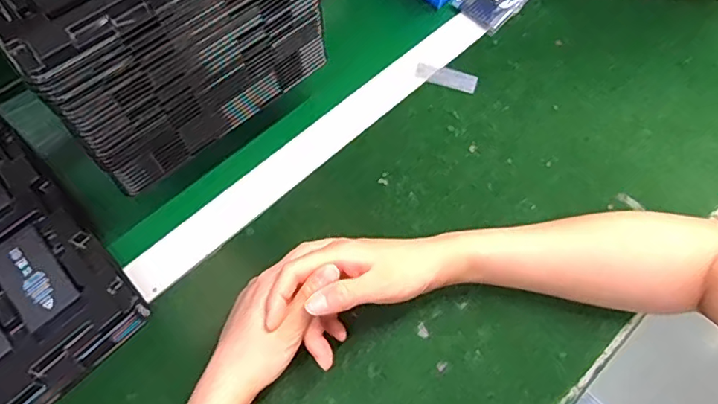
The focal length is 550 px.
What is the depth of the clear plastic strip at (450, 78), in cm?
59.4
